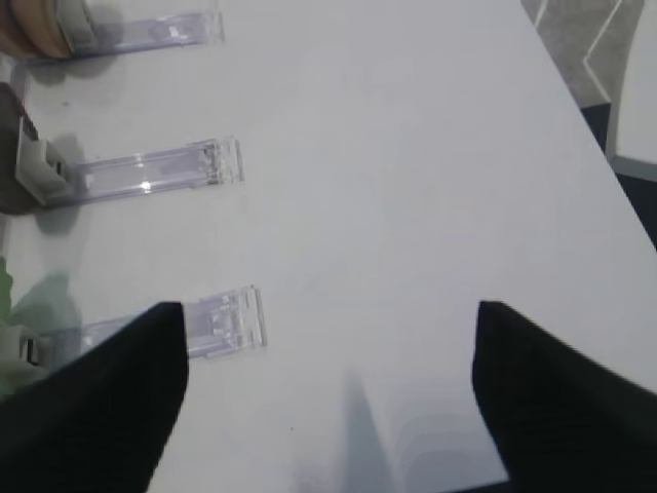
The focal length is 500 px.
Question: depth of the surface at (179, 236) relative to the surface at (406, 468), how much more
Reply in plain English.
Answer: Estimated 6.9 cm.

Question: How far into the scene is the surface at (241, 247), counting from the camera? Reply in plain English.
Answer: Maybe 34.3 cm.

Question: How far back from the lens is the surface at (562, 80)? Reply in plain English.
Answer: Around 41.6 cm.

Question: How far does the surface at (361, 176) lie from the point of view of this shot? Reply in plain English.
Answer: Close to 37.2 cm.

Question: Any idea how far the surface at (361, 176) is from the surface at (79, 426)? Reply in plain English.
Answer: Straight line: 31.2 cm.

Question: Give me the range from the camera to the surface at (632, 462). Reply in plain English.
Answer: Its depth is about 6.3 cm.

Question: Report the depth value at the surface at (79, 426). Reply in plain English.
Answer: Roughly 7.3 cm.

